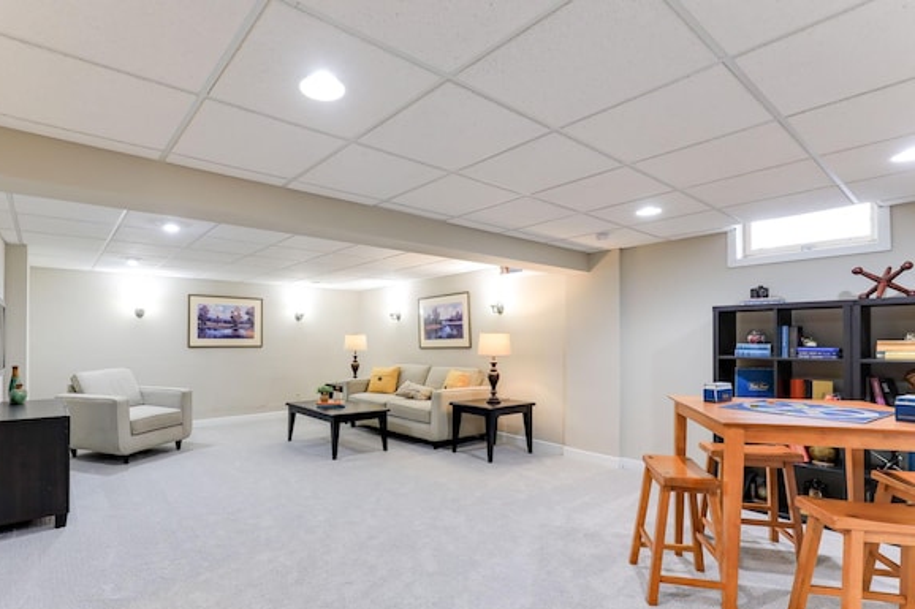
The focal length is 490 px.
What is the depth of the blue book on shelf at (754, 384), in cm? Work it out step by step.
Edges: (733, 382), (775, 382)
True size ≈ 32.5 cm
Size in the image = 775 - 733 = 42 px
Depth = focal length * true size / size in the image = 490 * 32.5 / 42 = 379.2 cm
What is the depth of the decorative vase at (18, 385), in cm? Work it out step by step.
Edges: (17, 365), (17, 405)
True size ≈ 32.0 cm
Size in the image = 405 - 365 = 40 px
Depth = focal length * true size / size in the image = 490 * 32.0 / 40 = 392.0 cm
